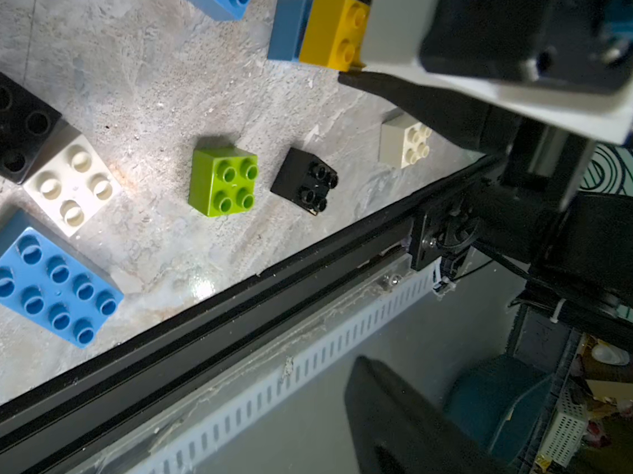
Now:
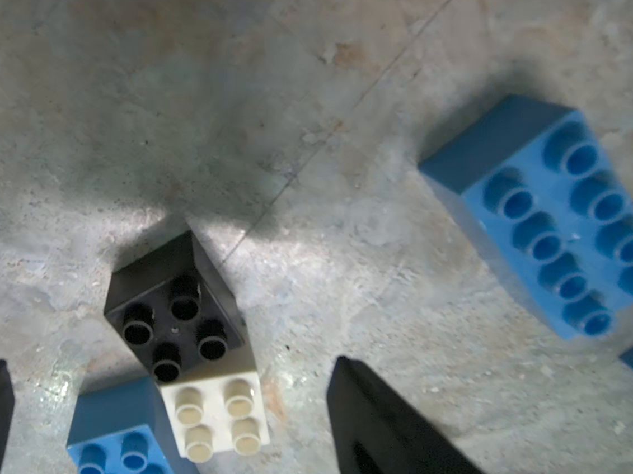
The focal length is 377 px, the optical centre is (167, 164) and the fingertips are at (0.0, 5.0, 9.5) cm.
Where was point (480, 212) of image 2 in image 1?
out of view
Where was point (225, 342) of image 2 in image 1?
[44, 112]
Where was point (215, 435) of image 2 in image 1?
[82, 202]
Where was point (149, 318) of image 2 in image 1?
out of view
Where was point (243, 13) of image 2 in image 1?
out of view
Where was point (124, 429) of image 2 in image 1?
[14, 241]
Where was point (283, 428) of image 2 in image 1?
[139, 195]
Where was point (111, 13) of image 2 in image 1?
out of view
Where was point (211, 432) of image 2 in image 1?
[79, 202]
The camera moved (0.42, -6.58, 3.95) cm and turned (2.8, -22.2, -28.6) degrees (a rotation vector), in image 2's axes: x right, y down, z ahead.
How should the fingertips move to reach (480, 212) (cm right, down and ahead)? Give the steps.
Same point in image 1: out of view, so can't triangulate
Depth ≈ 9.9 cm
Right of the camera = (x − centre x) × depth / focal length = (480 − 167) × 9.9 / 377 = 8.2 cm
Down from the camera = (y − centre y) × depth / focal length = (212 − 164) × 9.9 / 377 = 1.3 cm
Offset = (right, down, depth) − fingertips = (8.2, 1.3, 9.9) − (0.0, 5.0, 9.5) = (8.2, -3.7, 0.4) cm
Between the fingers? no
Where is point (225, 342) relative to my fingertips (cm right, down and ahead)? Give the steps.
Same point in image 1: (44, 112)
Lens distortion: small
Corrected for the turn = (44, 112) rotated by (-2.8, 22.2, 28.6) degrees = (222, 117)
Disparity in y = 117 − 342 = -225 px
Pixels from centre = 117 − 164 = -47 px
Depth = (focal length × move down − pixels from centre × move ahead) / disparity = (377 × (-6.58) − (-47) × 3.95) / (-225) = (-2480.66 − (-185.65)) / (-225) = -2295.01 / (-225) = 10.2 cm
Right of the camera ≈ 1.6 cm
Down from the camera ≈ 4.5 cm
Offset = (right, down, depth) − fingertips = (1.6, 4.5, 10.2) − (0.0, 5.0, 9.5) = (1.6, -0.5, 0.7) cm
Between the fingers? maybe
